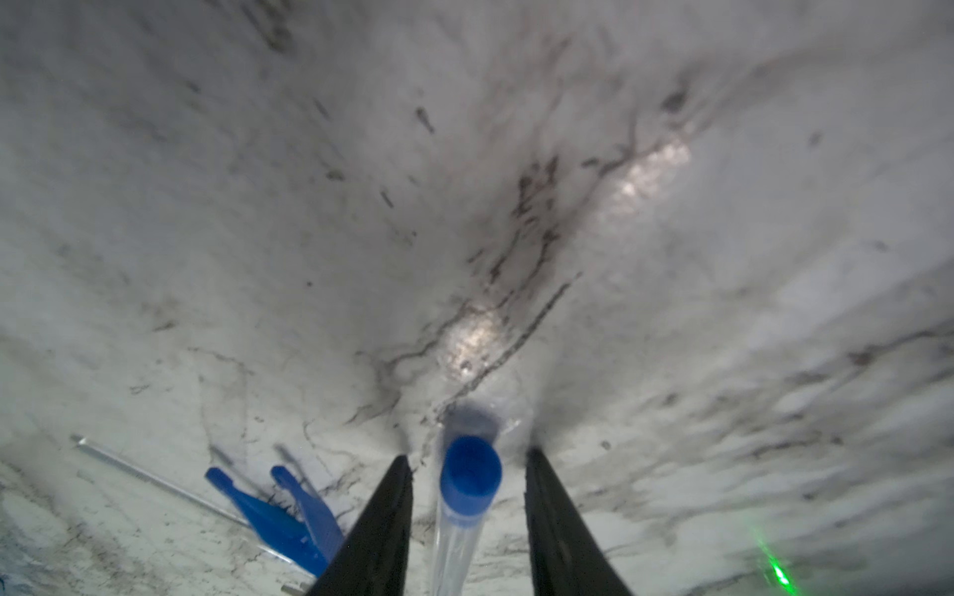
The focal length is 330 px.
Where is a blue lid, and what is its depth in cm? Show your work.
Location: (472, 473)
Endpoints: (442, 469), (500, 483)
Span in pixels = √((500 − 442)² + (483 − 469)²) = 60 px
True span ≈ 1.5 cm
Distance = focal length × true span ÷ span in pixels = 330 × 1.5 ÷ 60 = 8.2 cm
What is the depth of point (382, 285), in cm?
6.6
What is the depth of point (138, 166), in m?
0.056
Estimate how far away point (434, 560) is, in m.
0.141
